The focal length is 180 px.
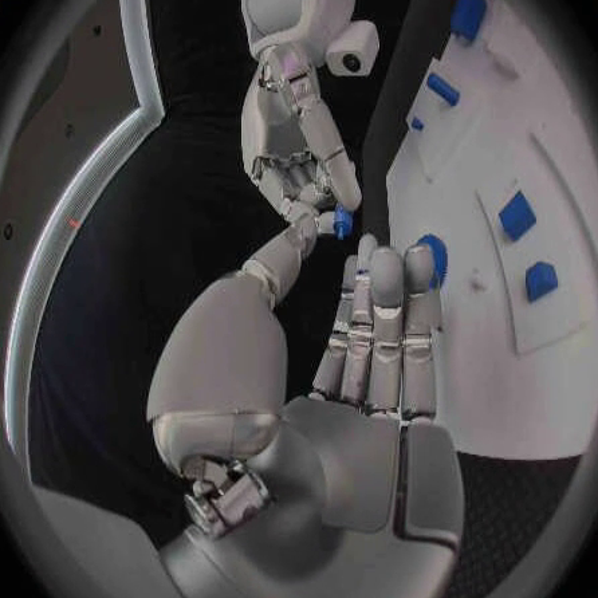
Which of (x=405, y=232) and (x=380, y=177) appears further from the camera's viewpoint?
(x=380, y=177)

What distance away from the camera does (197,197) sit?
0.87m

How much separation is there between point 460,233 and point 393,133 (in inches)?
13.49

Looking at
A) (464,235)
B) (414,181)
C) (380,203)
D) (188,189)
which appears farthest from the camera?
(188,189)

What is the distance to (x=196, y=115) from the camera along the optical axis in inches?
40.63

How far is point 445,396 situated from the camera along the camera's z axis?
0.12 m

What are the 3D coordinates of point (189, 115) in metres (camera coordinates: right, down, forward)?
(-0.882, -1.165, 1.024)

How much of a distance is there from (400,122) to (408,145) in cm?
10.6

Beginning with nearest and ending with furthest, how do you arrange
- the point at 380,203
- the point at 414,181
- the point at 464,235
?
1. the point at 464,235
2. the point at 414,181
3. the point at 380,203

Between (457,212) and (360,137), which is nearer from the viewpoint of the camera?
(457,212)

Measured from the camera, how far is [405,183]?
0.819ft

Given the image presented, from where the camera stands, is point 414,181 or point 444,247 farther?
point 414,181

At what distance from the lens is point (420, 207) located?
0.20 m

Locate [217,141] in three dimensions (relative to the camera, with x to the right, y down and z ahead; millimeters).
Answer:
(-550, -844, 987)

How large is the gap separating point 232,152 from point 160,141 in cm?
68.8

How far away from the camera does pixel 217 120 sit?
1043mm

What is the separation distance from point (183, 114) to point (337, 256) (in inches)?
60.33

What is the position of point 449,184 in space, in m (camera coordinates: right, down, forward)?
(0.160, -0.097, 0.139)

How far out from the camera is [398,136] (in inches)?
11.63

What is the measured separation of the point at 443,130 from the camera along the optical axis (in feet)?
0.45

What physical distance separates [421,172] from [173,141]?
1.55m

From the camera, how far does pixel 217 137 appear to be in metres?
1.00

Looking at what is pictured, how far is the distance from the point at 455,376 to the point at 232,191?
1.06 meters
